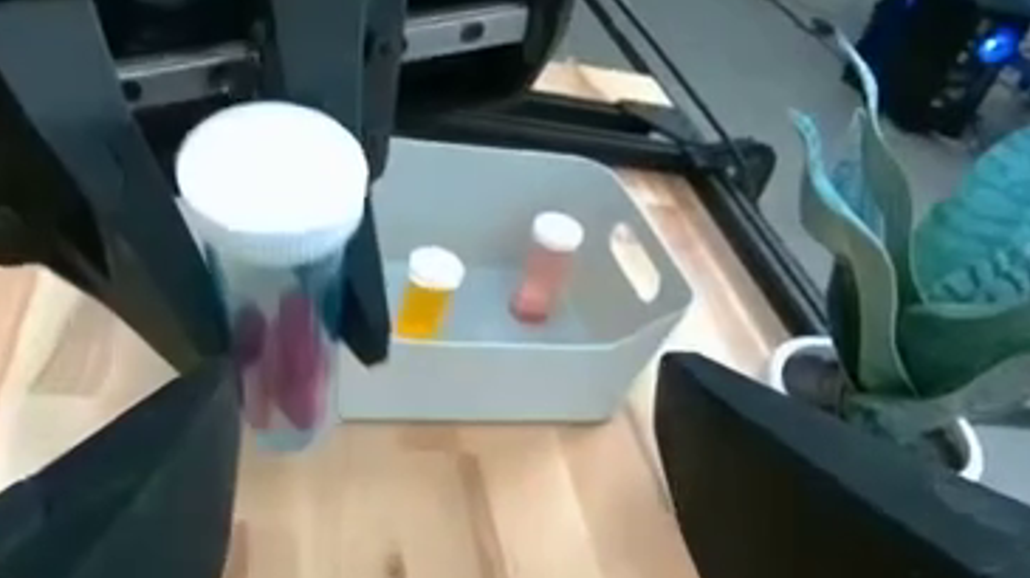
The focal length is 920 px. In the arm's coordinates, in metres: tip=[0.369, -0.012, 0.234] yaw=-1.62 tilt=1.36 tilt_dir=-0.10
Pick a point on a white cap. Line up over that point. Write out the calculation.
White cap: at (269, 167)
Going straight down, the gripper lands: below the image
Offset right in the image: about -0.028 m
Offset up in the image: about 0.028 m
Image right, in the arm's axes = (cos(yaw), sin(yaw)) = (cos(-1.62), sin(-1.62)) = (-0.049, -0.999)
Image up, in the arm's axes = (-sin(yaw), cos(yaw)) = (0.999, -0.049)
Move = offset right * image right + offset up * image up = -0.028 * (-0.049, -0.999) + 0.028 * (0.999, -0.049) = (0.029, 0.027) m
New position = tip + move = (0.369, -0.012) + (0.029, 0.027) = (0.398, 0.015) m
Distance to move = sqrt(0.029^2 + 0.027^2) = 0.040 m
Lined up before the move (within 0.02 m)? 0.040 >= 0.02, so no
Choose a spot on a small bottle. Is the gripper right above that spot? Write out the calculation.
Small bottle: at (560, 235)
Going straight down, the gripper lands: below the image
Offset right in the image: about 0.122 m
Offset up in the image: about 0.333 m
Image right, in the arm's axes = (cos(yaw), sin(yaw)) = (cos(-1.62), sin(-1.62)) = (-0.049, -0.999)
Image up, in the arm's axes = (-sin(yaw), cos(yaw)) = (0.999, -0.049)
Move = offset right * image right + offset up * image up = 0.122 * (-0.049, -0.999) + 0.333 * (0.999, -0.049) = (0.327, -0.138) m
New position = tip + move = (0.369, -0.012) + (0.327, -0.138) = (0.696, -0.150) m
Distance to move = sqrt(0.327^2 + (-0.138)^2) = 0.355 m
Lined up (within 0.02 m)? 0.355 >= 0.02, so no
